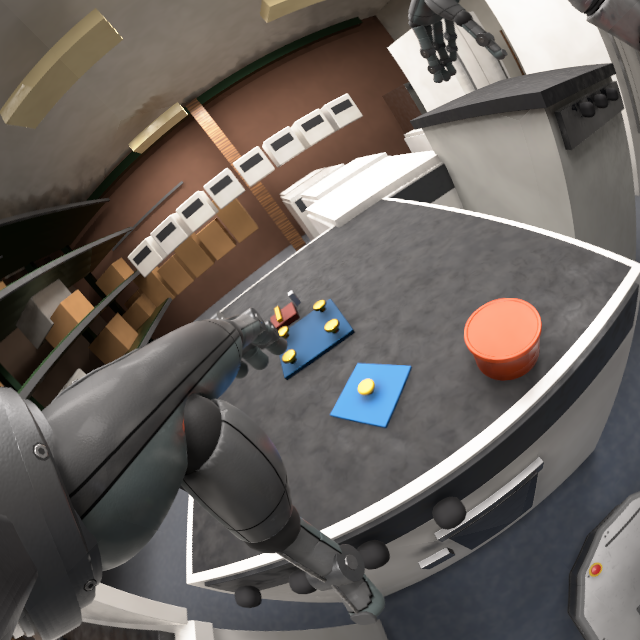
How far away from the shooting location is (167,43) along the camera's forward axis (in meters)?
1.86

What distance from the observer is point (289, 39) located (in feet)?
11.65

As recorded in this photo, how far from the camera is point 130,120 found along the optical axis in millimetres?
2940

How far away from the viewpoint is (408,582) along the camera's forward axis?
783 millimetres

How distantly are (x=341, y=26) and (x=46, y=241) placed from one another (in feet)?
20.54

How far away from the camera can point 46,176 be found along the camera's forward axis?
7.455ft

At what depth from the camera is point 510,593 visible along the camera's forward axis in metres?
0.59

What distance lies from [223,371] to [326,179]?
10.370 feet

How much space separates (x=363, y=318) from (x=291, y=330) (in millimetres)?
256

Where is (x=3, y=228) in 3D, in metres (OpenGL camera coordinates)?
(-3.340, 0.966, -1.698)

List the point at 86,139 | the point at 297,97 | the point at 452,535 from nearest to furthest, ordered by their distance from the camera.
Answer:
the point at 452,535
the point at 86,139
the point at 297,97

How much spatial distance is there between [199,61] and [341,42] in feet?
10.57

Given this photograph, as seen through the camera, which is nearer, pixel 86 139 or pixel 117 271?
pixel 86 139

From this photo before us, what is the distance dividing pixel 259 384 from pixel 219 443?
77.7cm

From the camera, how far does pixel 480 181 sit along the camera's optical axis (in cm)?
124.2

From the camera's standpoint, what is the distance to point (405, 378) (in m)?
0.54

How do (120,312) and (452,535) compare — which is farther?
(120,312)

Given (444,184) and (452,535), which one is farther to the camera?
(444,184)

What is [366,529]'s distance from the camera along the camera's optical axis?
14.56 inches

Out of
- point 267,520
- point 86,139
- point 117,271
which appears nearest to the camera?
point 267,520

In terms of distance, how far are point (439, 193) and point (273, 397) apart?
1.43 metres

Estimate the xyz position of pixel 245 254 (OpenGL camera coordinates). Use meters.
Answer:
(-1.479, 1.300, -5.636)

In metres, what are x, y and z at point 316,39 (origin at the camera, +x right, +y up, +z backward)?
(-0.063, 5.022, -3.587)
